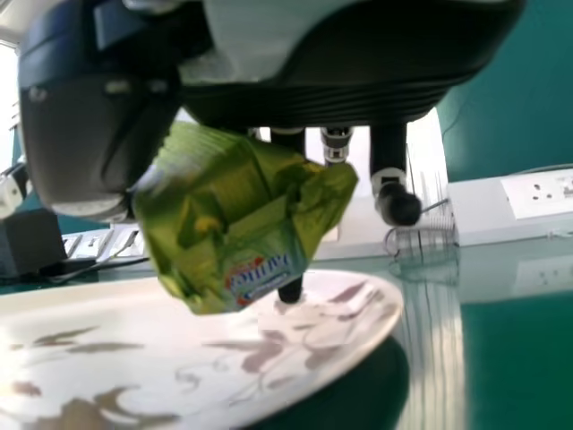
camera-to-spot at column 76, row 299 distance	24 cm
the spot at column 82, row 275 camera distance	50 cm
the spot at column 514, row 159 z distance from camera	49 cm
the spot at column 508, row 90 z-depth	49 cm
